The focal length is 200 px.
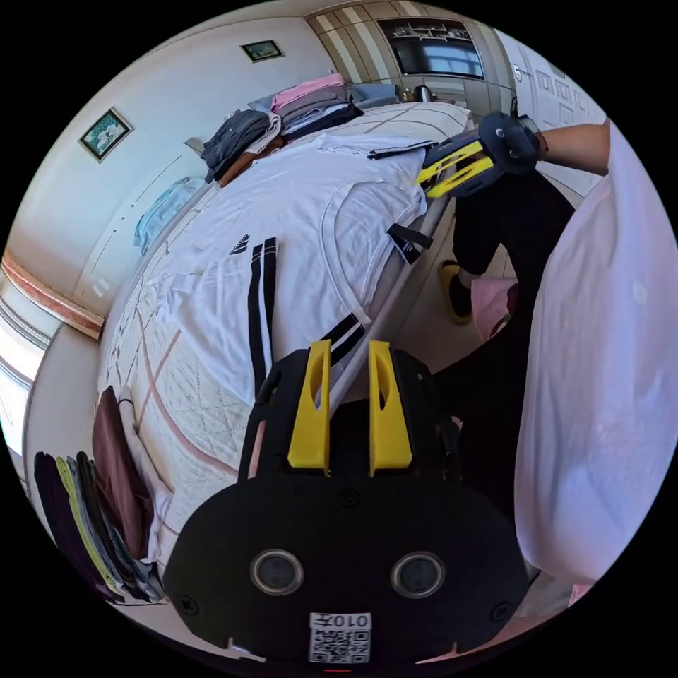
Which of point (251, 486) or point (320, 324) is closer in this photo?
point (251, 486)

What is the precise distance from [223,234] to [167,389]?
10.20 inches

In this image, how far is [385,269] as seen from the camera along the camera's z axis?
248 millimetres

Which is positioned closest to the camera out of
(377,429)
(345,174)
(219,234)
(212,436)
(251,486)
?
(251,486)

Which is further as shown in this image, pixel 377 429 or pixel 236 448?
pixel 236 448

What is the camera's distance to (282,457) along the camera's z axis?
0.201 ft

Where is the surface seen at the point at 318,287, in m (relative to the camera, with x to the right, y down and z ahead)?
(-0.025, -0.064, 0.207)

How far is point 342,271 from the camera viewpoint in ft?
0.704

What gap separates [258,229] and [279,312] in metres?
0.142

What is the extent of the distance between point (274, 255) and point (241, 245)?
80mm

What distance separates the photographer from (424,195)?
0.831 feet

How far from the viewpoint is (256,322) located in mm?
188

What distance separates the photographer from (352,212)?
21.3 cm

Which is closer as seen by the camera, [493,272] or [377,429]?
[377,429]

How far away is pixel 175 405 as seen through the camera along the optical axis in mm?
186

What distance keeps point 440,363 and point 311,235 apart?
25.23 inches

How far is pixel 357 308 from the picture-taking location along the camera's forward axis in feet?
0.734

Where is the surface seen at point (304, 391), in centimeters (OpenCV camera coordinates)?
(-1.7, 2.0, 8.6)

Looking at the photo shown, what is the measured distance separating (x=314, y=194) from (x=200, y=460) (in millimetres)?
370

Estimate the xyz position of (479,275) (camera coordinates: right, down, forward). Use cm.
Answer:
(44.6, -23.0, 53.1)

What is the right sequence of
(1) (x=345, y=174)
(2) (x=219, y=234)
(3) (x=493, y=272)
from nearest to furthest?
(1) (x=345, y=174) < (2) (x=219, y=234) < (3) (x=493, y=272)

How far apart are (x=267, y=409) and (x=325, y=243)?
192 millimetres

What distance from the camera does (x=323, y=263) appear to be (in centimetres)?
20.6
